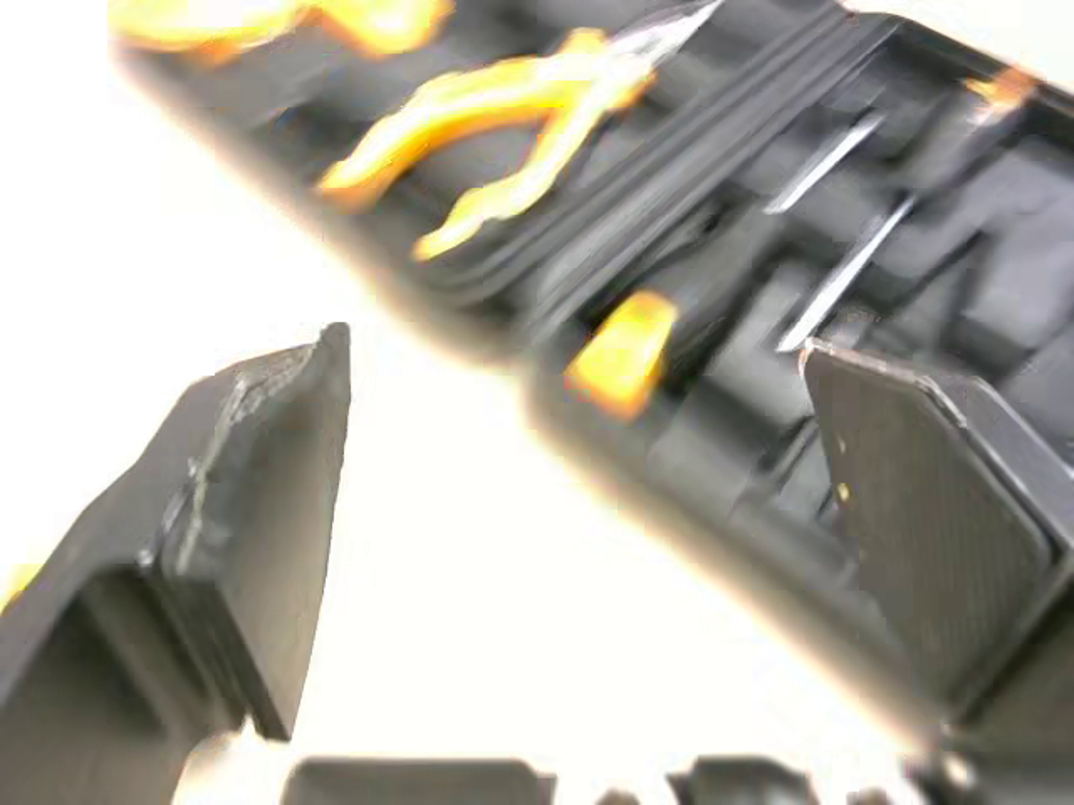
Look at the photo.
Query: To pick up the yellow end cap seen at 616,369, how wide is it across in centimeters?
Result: approximately 1.8 cm
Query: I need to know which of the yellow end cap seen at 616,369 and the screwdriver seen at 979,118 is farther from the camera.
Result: the screwdriver
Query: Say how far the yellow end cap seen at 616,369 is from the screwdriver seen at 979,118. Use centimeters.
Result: approximately 18.1 cm
